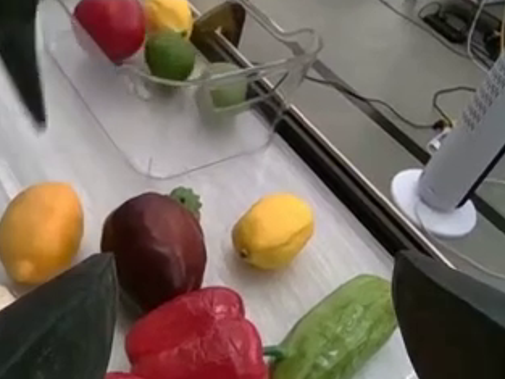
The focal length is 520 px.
Someone named the side of the red pepper @ column 194, row 341 that the red fruit @ column 108, row 10 is on and got it wrong. Which side did they name, right or left? -> right
If two balls were rolled at equal speed straight from the camera, one to the red fruit @ column 108, row 10 and one to the red pepper @ column 194, row 341, which object would be hit first, the red fruit @ column 108, row 10 or the red pepper @ column 194, row 341? -> the red pepper
For an observer opposite the camera and looking at it, does the lemon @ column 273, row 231 appear to the left of the red pepper @ column 194, row 341? -> yes
If the gripper always grabs whichever remaining object is closest to the camera, would it grab the red pepper @ column 194, row 341 later than the red fruit @ column 108, row 10? -> no
